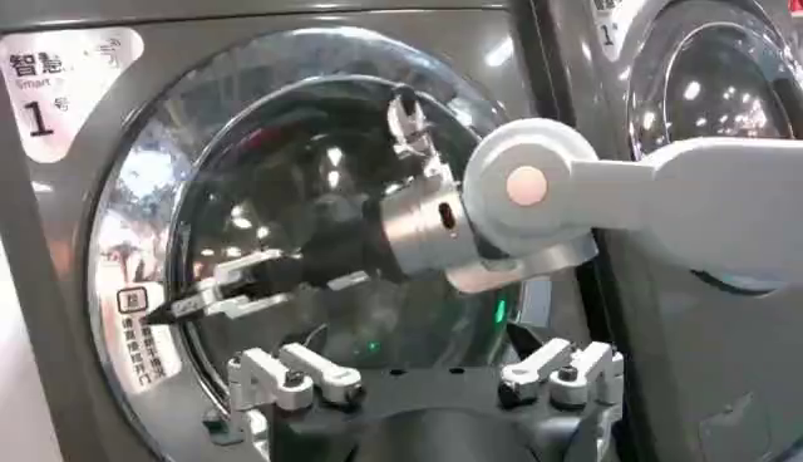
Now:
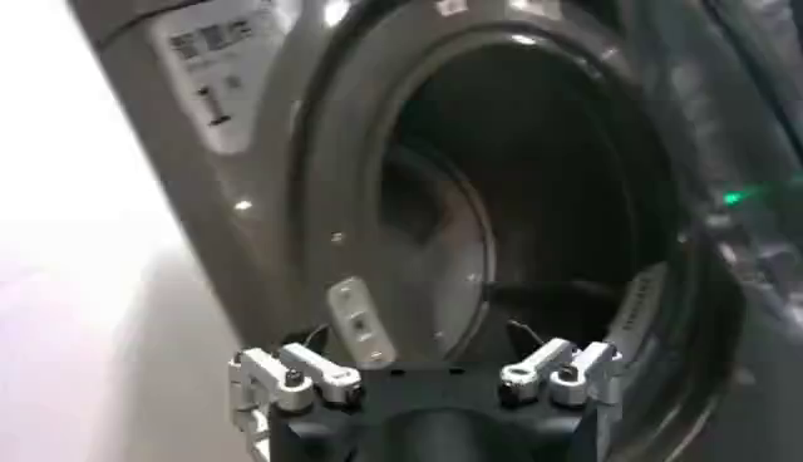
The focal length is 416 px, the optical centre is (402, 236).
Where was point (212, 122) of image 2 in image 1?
[33, 133]
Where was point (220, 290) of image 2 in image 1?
[15, 270]
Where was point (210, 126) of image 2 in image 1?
[31, 136]
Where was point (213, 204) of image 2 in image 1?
[21, 199]
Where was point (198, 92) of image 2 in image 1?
[25, 105]
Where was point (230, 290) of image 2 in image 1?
[23, 272]
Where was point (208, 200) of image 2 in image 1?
[18, 195]
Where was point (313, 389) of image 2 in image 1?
on the gripper
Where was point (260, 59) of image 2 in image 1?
[93, 87]
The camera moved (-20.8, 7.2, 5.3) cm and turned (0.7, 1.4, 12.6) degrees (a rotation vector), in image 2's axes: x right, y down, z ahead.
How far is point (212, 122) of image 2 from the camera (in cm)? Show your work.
Match in image 1: (33, 133)
Lens distortion: small
With the camera's turn undone = (33, 133) rotated by (-0.7, -1.4, -12.6) degrees = (2, 222)
Disparity in x = 2 − 212 = -210 px
Pixels from centre = 2 − 402 = -400 px
Depth = (focal length × move right − pixels from centre × move ahead) ÷ disparity = (416 × (-20.8) − (-400) × 5.3) ÷ (-210) = (-8652.8 − (-2120)) ÷ (-210) = -6532.8 ÷ (-210) = 31.1 cm
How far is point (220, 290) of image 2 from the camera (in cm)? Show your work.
Match in image 1: (15, 270)
Lens distortion: small
With the camera's turn undone = (15, 270) rotated by (-0.7, -1.4, -12.6) degrees = (13, 363)
Disparity in x = 13 − 220 = -207 px
Pixels from centre = 13 − 402 = -389 px
Depth = (focal length × move right − pixels from centre × move ahead) ÷ disparity = (416 × (-20.8) − (-389) × 5.3) ÷ (-207) = (-8652.8 − (-2061.7)) ÷ (-207) = -6591.1 ÷ (-207) = 31.8 cm
